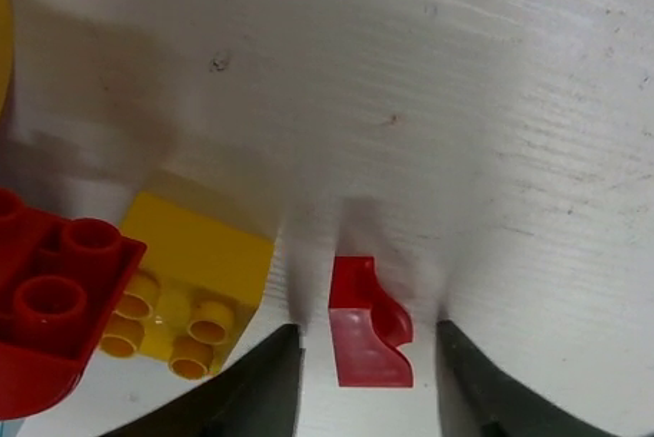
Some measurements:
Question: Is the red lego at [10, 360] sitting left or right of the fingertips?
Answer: Left!

